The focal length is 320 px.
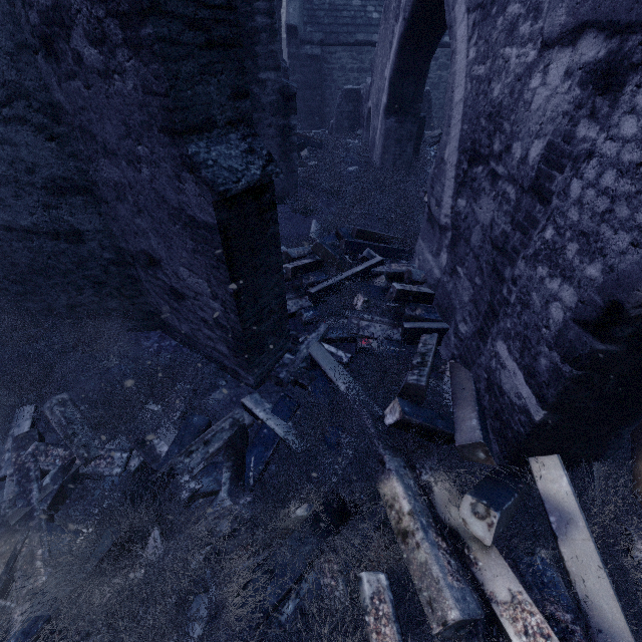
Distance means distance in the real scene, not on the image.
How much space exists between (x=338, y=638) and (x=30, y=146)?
4.29 meters

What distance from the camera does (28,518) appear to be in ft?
7.89

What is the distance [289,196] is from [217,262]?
17.2 feet

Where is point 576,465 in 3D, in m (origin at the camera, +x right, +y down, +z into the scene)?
(2.06, 1.17, 2.59)

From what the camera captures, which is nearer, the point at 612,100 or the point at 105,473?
the point at 612,100

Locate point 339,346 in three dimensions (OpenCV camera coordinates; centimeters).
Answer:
(23, 32, 399)

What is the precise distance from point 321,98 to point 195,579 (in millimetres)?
15414

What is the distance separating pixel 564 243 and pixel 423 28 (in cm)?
637

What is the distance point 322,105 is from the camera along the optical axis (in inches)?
522

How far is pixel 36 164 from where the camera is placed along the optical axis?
9.35ft

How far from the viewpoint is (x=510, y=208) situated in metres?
2.58

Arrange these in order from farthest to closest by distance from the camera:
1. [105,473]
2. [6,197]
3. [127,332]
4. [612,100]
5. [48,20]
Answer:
[127,332]
[6,197]
[105,473]
[48,20]
[612,100]

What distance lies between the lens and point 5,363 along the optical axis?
332 centimetres

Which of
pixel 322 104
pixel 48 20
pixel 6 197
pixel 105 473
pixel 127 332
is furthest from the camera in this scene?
pixel 322 104

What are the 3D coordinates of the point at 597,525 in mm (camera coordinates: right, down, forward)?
(2003, 1479, 2326)

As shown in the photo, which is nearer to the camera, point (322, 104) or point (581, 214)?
point (581, 214)

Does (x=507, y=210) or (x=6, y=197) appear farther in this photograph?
(x=6, y=197)

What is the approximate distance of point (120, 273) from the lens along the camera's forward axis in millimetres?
3623

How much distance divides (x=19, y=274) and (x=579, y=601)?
563 cm

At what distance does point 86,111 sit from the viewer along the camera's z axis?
7.86ft

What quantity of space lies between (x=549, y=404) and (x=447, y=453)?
0.99 m

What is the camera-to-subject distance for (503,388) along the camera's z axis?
2.61 m

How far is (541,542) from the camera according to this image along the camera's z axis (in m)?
2.13
